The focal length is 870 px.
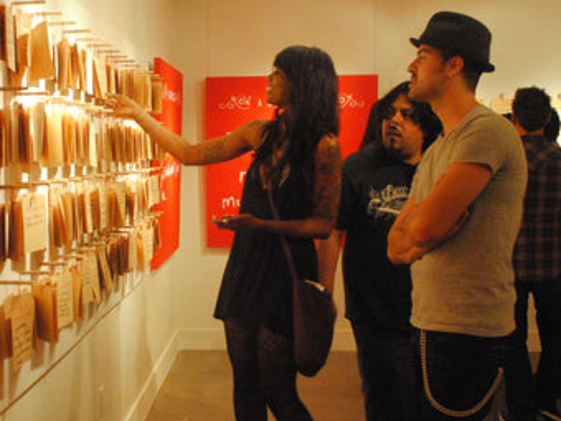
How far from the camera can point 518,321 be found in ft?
15.8

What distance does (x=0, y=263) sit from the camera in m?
2.06

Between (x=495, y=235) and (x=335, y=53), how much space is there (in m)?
4.42

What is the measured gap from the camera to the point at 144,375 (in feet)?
15.0

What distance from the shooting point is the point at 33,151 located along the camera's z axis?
7.24 feet

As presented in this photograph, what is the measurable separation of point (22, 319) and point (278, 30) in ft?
15.1

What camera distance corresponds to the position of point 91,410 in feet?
10.2

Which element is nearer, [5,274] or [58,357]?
[5,274]

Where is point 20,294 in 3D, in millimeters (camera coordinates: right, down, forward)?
(-651, 211, 2119)

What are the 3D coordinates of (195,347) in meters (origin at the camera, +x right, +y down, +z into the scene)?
(-0.63, 1.01, 6.35)

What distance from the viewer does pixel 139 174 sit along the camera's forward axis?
3971mm

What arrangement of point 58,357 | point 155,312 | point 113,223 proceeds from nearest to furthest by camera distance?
1. point 58,357
2. point 113,223
3. point 155,312

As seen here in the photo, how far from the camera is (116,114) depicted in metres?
3.07

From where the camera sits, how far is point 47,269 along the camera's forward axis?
248 cm

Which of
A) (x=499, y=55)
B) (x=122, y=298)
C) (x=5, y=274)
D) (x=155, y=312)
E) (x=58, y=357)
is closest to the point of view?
(x=5, y=274)

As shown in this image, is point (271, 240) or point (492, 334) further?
point (271, 240)

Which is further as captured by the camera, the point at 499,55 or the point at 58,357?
the point at 499,55

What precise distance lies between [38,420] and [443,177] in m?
1.31

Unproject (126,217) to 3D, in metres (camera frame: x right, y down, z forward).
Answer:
(-0.64, 0.03, 3.56)

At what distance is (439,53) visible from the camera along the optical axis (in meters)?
2.29

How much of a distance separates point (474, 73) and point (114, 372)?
2065 millimetres

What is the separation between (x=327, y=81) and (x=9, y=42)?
126cm

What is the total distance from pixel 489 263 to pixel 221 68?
4.41 meters
